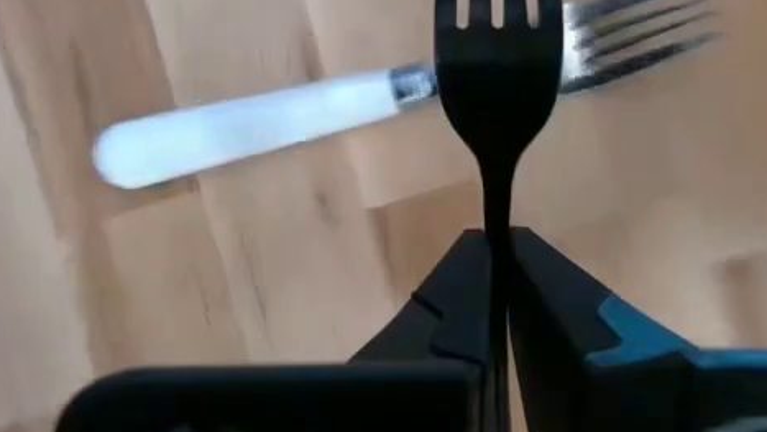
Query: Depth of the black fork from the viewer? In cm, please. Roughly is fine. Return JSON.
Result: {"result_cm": 10}
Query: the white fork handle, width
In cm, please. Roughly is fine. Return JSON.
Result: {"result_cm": 2}
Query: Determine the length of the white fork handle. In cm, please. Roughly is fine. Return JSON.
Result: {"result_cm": 9}
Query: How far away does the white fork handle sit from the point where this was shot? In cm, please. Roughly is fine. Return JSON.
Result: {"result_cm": 15}
